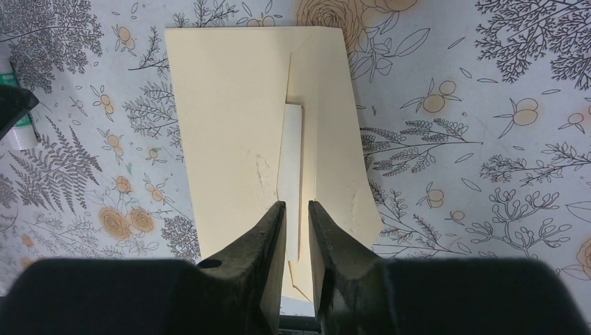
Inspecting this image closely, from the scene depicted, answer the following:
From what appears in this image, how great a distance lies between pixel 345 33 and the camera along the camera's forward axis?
6.88 inches

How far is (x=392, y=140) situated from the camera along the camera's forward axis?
191mm

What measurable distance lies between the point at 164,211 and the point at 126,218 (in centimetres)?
5.5

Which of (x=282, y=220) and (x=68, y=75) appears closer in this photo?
(x=282, y=220)

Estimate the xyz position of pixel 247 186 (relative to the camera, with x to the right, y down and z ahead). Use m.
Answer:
(-0.040, 0.012, 0.237)

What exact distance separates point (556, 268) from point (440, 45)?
160 mm

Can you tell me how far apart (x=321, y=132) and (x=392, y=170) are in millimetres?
53

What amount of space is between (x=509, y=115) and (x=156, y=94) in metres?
0.238

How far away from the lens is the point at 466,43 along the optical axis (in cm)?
15.8

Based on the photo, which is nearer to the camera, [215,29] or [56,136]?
[215,29]

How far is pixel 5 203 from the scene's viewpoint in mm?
365

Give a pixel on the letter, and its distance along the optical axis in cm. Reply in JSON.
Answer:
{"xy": [291, 168], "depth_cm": 21.9}

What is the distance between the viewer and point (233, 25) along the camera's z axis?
0.193m

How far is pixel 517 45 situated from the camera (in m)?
0.152

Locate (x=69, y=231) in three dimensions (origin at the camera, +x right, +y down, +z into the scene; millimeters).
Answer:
(-266, 70, 346)

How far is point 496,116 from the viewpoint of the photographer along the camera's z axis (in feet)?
0.549

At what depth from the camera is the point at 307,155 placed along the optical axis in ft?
0.694
